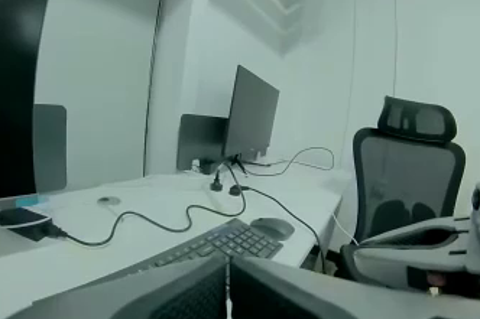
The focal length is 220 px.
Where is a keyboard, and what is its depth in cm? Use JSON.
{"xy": [236, 240], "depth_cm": 41.8}
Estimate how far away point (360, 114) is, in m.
1.377
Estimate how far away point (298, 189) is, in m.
0.887
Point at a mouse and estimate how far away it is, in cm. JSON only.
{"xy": [278, 230], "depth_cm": 47.4}
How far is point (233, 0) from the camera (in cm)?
106.5
